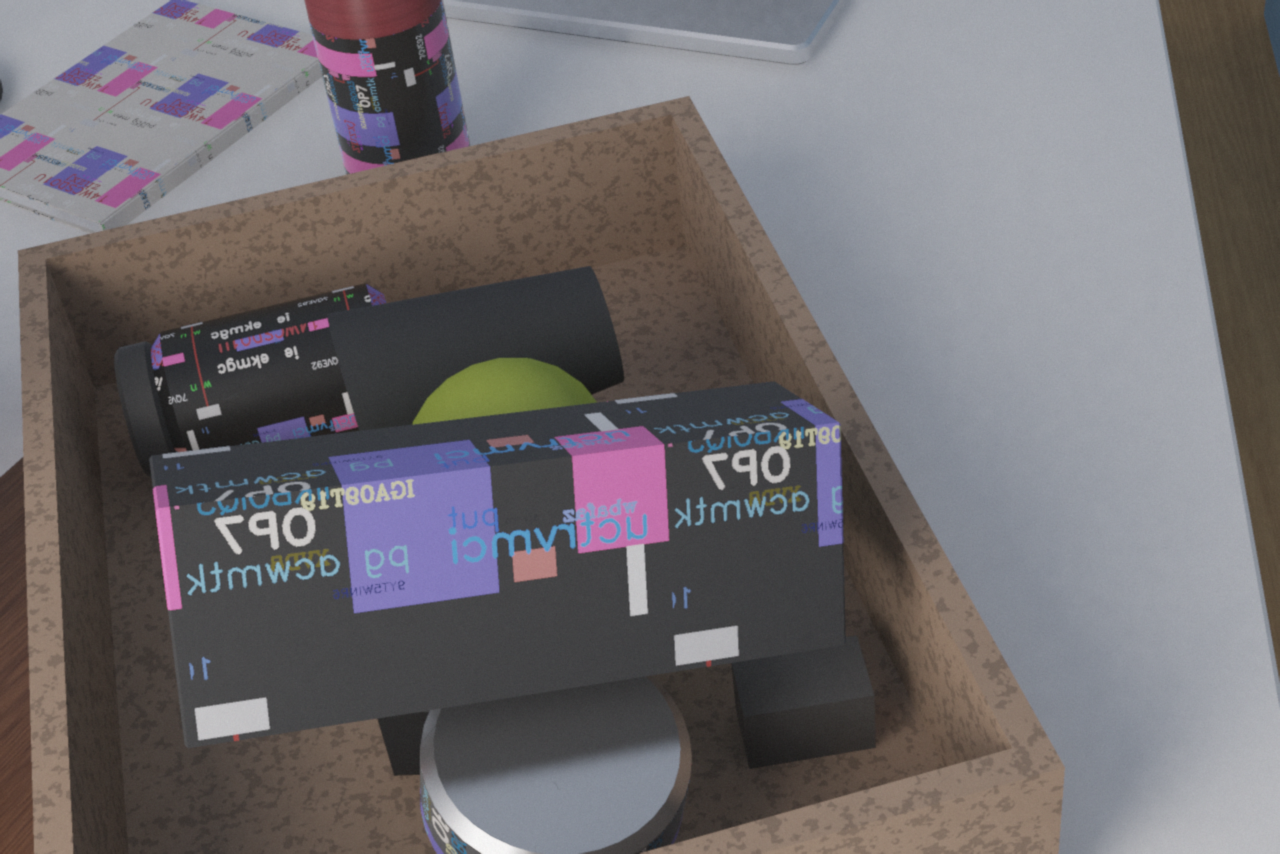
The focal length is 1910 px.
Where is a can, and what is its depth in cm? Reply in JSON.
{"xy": [557, 772], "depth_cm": 58.9}
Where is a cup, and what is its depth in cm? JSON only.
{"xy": [468, 332], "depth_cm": 70.8}
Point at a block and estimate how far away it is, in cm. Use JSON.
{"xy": [804, 705], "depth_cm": 64.5}
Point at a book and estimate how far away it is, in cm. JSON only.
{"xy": [147, 113], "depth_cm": 102.0}
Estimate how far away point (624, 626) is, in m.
0.582
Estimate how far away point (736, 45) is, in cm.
101.5
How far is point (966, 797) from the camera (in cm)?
55.7
